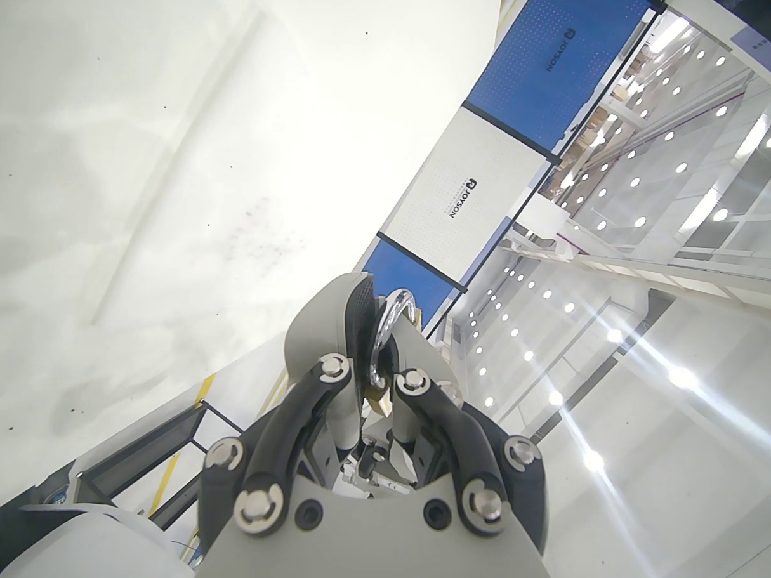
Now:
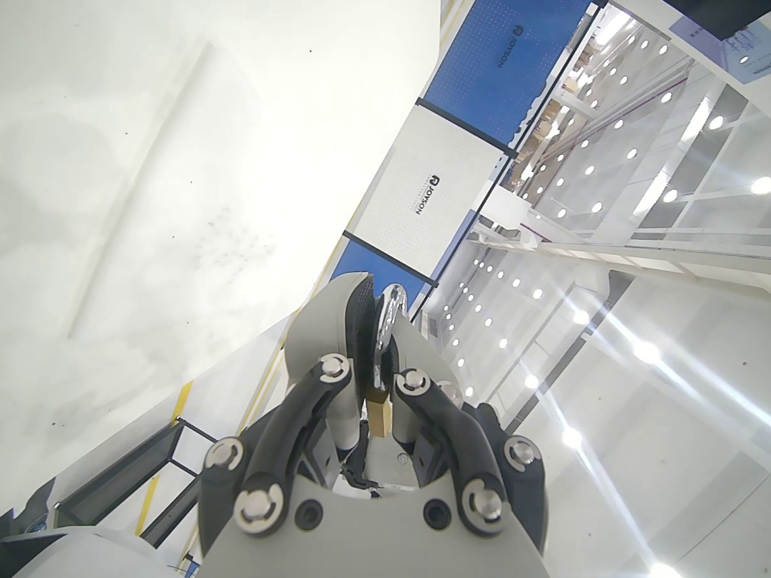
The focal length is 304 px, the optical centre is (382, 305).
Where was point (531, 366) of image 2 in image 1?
[556, 382]
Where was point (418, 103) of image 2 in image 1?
[463, 105]
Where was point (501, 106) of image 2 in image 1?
[547, 110]
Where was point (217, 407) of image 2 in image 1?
[239, 393]
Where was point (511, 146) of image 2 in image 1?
[554, 152]
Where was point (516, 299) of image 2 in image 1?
[546, 311]
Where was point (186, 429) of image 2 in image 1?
[208, 411]
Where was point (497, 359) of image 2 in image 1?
[521, 371]
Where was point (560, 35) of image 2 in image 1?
[613, 41]
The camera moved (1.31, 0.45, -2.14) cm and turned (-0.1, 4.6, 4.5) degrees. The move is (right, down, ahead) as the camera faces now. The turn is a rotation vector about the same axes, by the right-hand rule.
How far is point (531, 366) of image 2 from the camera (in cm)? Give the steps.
In image 1: (556, 382)
Lens distortion: small
With the camera's turn undone = (556, 382) rotated by (0.1, -4.6, -4.5) degrees = (530, 366)
Disparity in x = 530 - 531 = -1 px, too small to triangulate
Depth: about 837.6 cm
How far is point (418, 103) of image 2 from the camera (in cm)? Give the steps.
In image 1: (463, 105)
Lens distortion: small
With the camera's turn undone = (463, 105) rotated by (0.1, -4.6, -4.5) degrees = (422, 103)
Disparity in x = 422 - 418 = 4 px, too small to triangulate
Depth: about 277.9 cm
